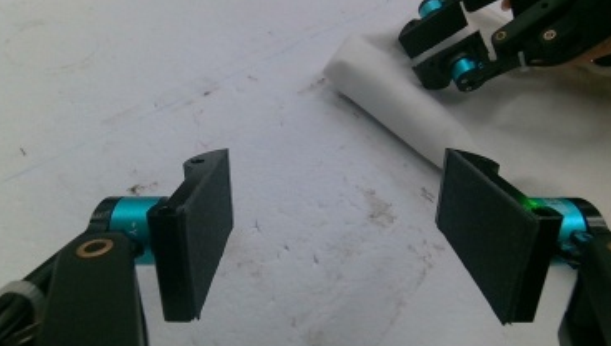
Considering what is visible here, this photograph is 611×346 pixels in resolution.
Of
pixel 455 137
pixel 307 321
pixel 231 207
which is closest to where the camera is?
pixel 231 207

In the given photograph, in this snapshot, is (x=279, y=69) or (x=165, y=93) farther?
(x=279, y=69)

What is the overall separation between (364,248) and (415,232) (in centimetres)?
2.9

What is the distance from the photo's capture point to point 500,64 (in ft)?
0.634

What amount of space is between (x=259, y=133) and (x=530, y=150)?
0.165 m

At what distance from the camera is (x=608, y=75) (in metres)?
0.269

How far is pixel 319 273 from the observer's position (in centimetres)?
15.4

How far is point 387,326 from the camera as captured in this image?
144 millimetres

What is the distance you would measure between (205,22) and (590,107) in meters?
0.281

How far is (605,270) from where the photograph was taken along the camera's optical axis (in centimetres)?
6.2

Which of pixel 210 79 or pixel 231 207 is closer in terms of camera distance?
pixel 231 207

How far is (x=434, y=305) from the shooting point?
0.154 metres

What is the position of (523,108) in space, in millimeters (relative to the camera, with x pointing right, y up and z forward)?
(145, 42, 238)

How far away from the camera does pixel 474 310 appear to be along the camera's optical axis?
15.5 cm

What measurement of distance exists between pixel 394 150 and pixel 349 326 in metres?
0.104

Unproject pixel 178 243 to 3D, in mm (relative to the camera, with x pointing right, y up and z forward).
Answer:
(-26, -14, 73)

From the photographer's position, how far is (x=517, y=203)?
0.077 m

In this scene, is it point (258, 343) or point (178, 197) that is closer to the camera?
point (178, 197)

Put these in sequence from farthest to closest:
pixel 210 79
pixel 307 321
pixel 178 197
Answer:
1. pixel 210 79
2. pixel 307 321
3. pixel 178 197

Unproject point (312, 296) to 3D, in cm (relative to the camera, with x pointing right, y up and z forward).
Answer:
(0.3, -5.1, 14.7)

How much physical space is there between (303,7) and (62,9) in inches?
6.99

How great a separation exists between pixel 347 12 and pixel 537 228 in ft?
0.934

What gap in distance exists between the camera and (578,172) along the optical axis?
0.217m
